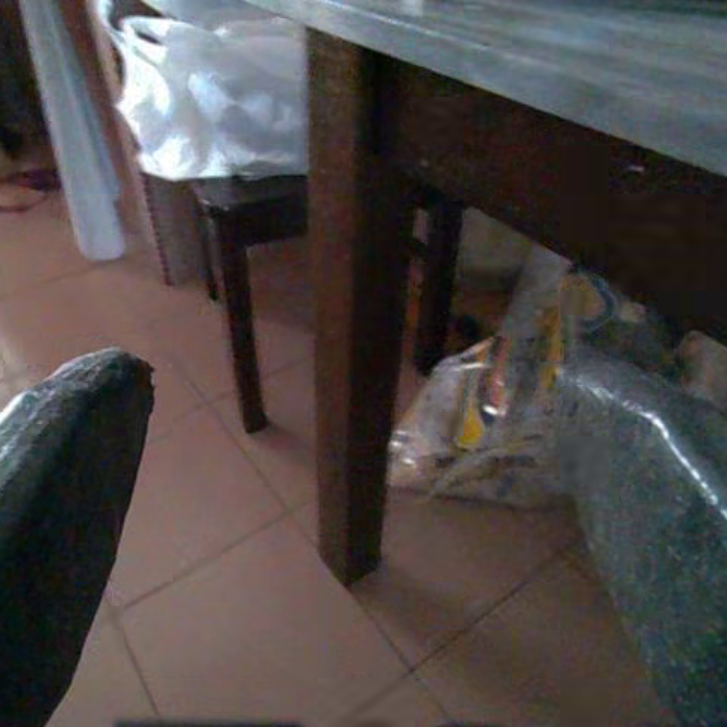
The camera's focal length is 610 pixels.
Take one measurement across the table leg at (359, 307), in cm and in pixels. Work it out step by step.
True size ≈ 7.7 cm
Opposite edges: (317, 307), (403, 307)
Size in the image = 403 − 317 = 86 px
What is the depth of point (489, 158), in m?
0.34
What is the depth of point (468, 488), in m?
0.90
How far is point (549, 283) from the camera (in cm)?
87.2
